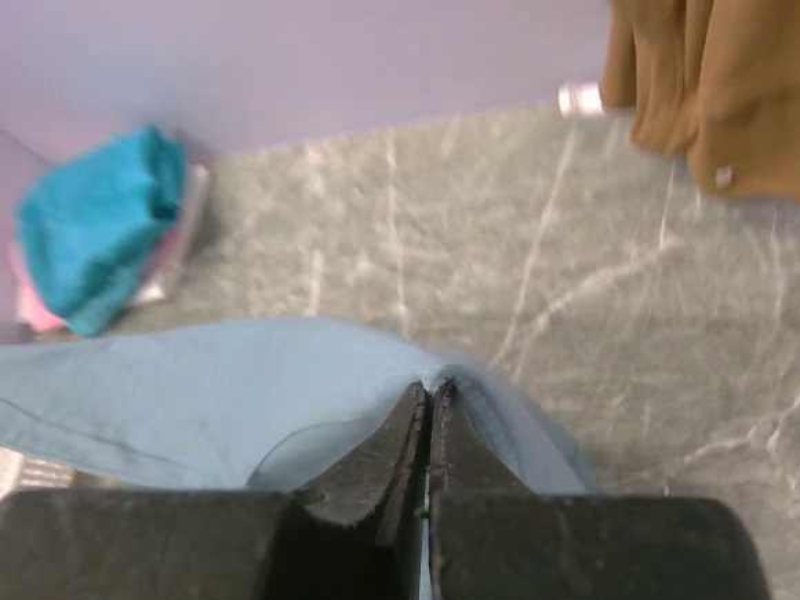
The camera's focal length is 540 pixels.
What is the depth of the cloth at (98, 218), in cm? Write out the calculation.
Physical size ≈ 25.4 cm
Opposite edges: (40, 297), (161, 136)
Apparent size = √((161 - 40)² + (297 - 136)²) = 201 px
Depth = focal length · physical size / apparent size = 540 · 25.4 / 201 = 68.2 cm
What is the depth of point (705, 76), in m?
0.35
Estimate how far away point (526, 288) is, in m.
0.54
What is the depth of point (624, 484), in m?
0.45
